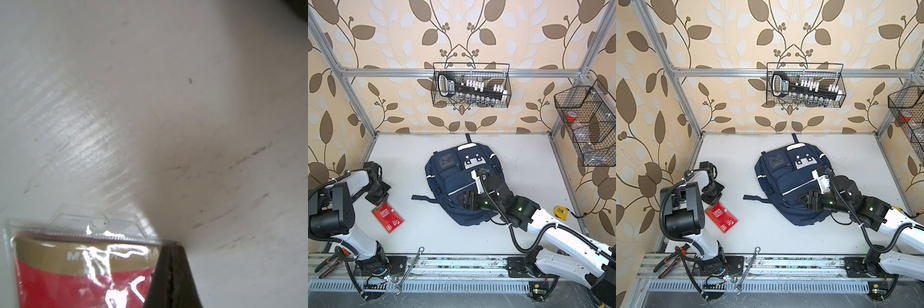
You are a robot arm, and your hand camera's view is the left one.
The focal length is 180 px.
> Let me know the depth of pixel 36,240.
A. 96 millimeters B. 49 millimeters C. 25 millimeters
A
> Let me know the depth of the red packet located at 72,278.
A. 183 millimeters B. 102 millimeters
B
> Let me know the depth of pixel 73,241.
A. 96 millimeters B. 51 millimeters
A
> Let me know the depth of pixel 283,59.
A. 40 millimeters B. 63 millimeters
B
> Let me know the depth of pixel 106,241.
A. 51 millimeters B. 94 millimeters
B
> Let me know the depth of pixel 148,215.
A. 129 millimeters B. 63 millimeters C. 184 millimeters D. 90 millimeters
D
